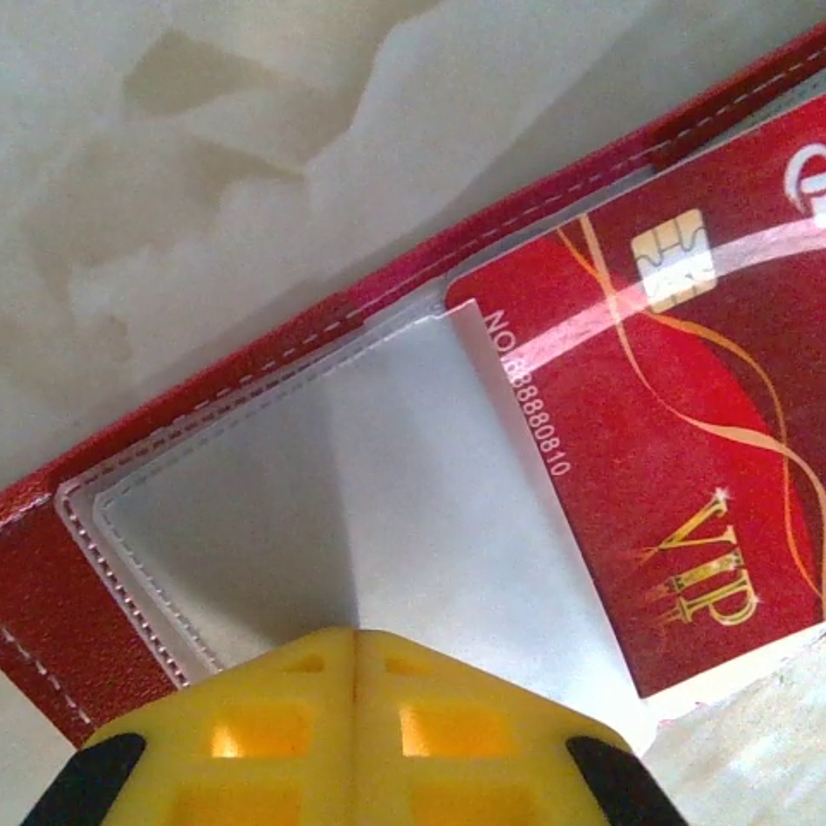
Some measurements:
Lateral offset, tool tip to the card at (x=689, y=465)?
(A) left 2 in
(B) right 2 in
B

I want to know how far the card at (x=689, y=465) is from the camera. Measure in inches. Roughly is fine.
4 in

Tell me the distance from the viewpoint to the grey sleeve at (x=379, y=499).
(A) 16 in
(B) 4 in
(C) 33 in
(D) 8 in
B

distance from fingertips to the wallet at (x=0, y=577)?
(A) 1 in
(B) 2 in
B

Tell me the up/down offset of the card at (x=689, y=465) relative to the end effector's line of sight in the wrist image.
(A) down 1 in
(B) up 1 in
B

